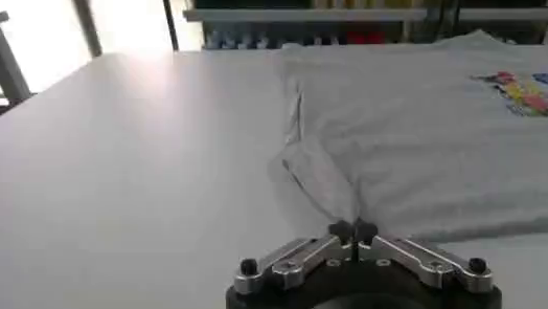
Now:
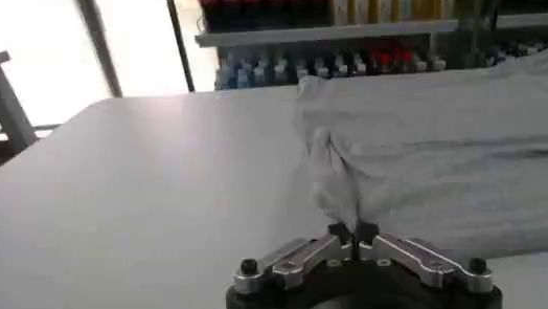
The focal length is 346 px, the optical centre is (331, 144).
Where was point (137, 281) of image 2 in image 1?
[159, 151]
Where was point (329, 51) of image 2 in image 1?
[309, 34]
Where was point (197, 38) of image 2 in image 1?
[184, 12]
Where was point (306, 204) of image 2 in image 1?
[274, 119]
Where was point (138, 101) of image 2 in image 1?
[142, 54]
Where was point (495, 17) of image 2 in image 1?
[458, 9]
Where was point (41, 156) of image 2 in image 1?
[70, 87]
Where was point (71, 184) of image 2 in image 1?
[100, 104]
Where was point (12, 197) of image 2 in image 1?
[56, 109]
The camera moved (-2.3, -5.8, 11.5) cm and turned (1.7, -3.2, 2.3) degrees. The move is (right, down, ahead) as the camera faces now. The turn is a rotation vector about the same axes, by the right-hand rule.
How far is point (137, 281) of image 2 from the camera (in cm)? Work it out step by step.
In image 1: (159, 151)
Lens distortion: small
With the camera's turn undone = (159, 151) rotated by (-1.7, 3.2, -2.3) degrees = (183, 167)
Shift in y = 167 − 281 = -114 px
Pixels from centre = 167 − 144 = 23 px
Depth = (focal length × move down − pixels from centre × move ahead) ÷ shift = (346 × (-5.8) − 23 × 11.5) ÷ (-114) = (-2006.8 − 264.5) ÷ (-114) = -2271.3 ÷ (-114) = 19.9 cm
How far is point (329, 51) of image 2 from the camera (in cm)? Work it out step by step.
In image 1: (309, 34)
Lens distortion: small
With the camera's turn undone = (309, 34) rotated by (-1.7, 3.2, -2.3) degrees = (324, 46)
Shift in x = 324 − 329 = -5 px, too small to triangulate
Depth by eye ≈ 140.9 cm
